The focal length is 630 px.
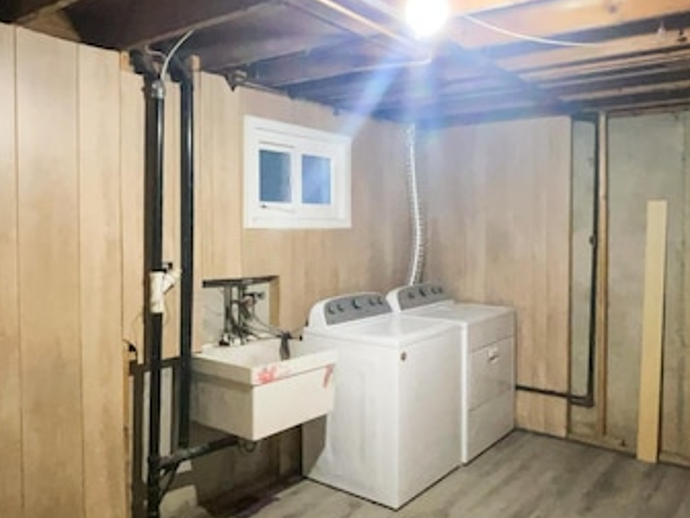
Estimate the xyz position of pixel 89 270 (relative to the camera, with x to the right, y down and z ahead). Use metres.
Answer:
(-1.00, 0.06, 2.61)

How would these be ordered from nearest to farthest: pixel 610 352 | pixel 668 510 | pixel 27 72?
pixel 27 72 < pixel 668 510 < pixel 610 352

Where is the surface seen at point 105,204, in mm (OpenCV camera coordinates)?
(-946, -204, 2668)

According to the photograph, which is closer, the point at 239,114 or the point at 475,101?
the point at 239,114

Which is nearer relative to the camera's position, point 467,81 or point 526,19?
point 526,19

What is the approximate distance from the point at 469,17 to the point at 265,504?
96.8 inches

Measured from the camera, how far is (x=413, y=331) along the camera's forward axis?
131 inches

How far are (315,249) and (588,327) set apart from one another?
181cm

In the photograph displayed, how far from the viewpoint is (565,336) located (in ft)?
13.1

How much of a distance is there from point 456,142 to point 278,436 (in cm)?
233

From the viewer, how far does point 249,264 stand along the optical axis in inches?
131

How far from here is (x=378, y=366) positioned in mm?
3141

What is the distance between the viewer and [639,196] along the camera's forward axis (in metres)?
3.77

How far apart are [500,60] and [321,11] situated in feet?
3.37

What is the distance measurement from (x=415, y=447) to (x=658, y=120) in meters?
2.38

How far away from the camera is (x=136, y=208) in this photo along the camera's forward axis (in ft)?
9.13

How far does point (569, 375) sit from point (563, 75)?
194 cm

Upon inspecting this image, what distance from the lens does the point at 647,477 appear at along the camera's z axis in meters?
3.38

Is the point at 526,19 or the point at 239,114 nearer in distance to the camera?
the point at 526,19

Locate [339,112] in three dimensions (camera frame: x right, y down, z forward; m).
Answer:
(-0.01, -0.86, 3.92)

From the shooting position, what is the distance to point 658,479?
3354 millimetres

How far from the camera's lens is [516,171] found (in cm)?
420

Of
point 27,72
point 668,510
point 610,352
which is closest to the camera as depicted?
point 27,72
